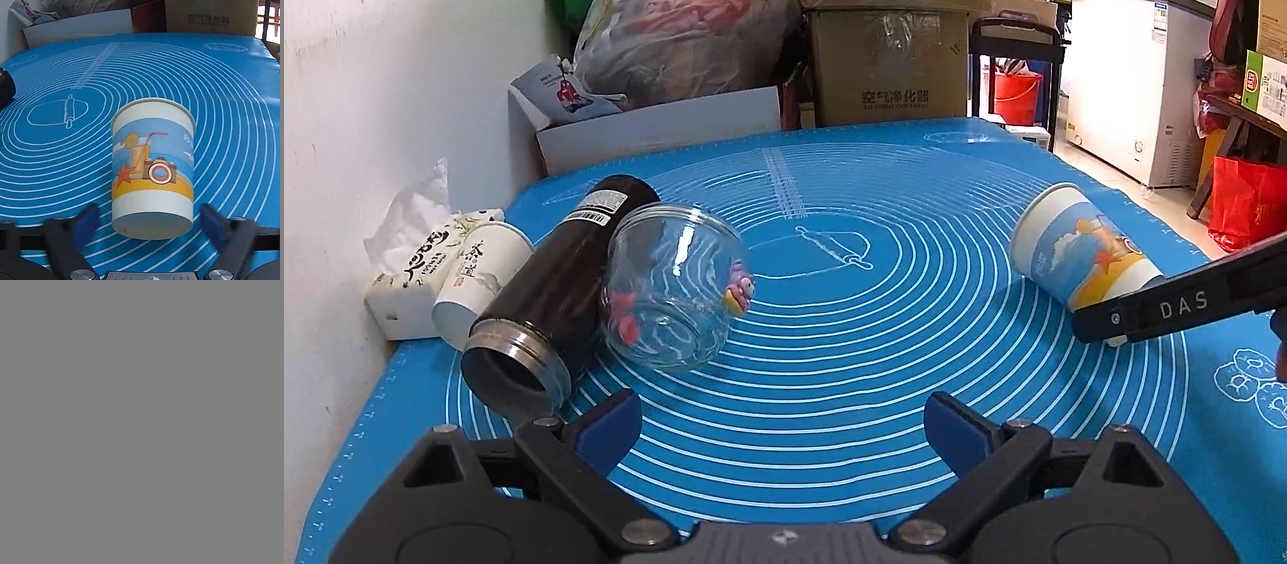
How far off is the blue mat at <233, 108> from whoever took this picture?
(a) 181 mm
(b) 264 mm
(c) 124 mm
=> (b)
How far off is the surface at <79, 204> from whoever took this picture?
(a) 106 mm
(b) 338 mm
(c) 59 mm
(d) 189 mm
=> (d)
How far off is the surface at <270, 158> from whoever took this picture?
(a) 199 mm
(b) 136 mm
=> (a)
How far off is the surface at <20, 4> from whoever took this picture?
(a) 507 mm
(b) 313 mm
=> (a)
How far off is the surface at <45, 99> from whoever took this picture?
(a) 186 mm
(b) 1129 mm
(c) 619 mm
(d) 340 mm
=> (d)
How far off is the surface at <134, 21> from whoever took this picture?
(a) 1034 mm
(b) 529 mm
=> (b)
